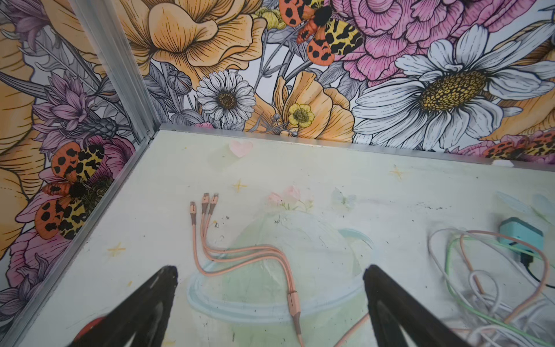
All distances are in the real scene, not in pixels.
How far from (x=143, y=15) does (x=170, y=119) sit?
201 millimetres

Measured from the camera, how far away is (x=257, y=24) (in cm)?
32.9

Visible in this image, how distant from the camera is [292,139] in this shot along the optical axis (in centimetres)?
47.1

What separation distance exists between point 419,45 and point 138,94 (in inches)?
21.26

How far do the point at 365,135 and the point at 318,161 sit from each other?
0.488 feet

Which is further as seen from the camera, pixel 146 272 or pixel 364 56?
pixel 364 56

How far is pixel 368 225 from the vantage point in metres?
0.328

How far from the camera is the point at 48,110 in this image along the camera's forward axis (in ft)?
0.893

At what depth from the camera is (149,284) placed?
79 millimetres

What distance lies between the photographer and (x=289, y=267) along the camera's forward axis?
27.7 cm

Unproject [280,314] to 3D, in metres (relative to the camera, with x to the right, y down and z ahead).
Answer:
(0.013, 0.172, 0.244)

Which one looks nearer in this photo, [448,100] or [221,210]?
[221,210]

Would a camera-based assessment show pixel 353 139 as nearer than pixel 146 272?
No

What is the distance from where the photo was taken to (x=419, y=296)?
0.873 ft

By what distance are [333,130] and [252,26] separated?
26.5 centimetres

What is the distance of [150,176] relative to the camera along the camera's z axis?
0.360 m

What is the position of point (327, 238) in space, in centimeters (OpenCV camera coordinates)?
(8.9, 10.6, 30.9)
